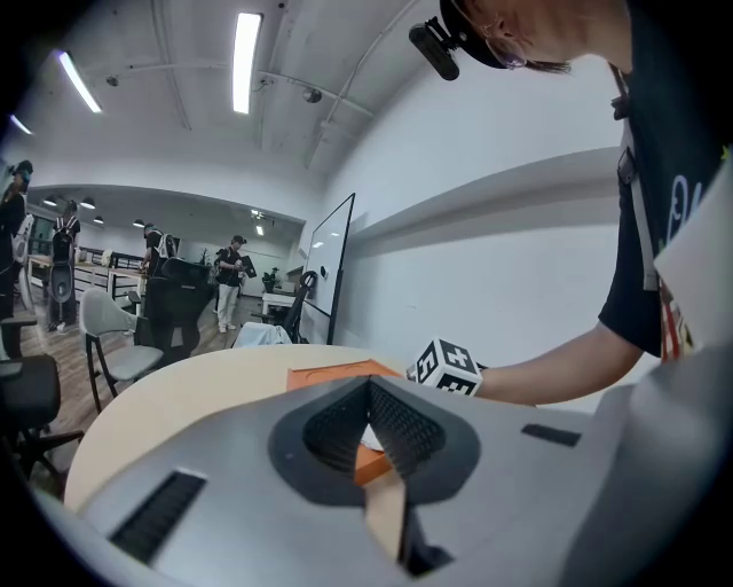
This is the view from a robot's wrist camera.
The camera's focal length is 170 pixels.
Give me the depth of the surface at (x=254, y=292). Answer in feet. A rough figure will do. Digits only.
17
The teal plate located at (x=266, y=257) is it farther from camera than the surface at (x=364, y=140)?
no teal plate in view
Where in the image can you see any box?
(x=343, y=373)
I'd like the distance from the camera to the surface at (x=315, y=225). Answer in feet. A rough figure will do. Digits only.
10
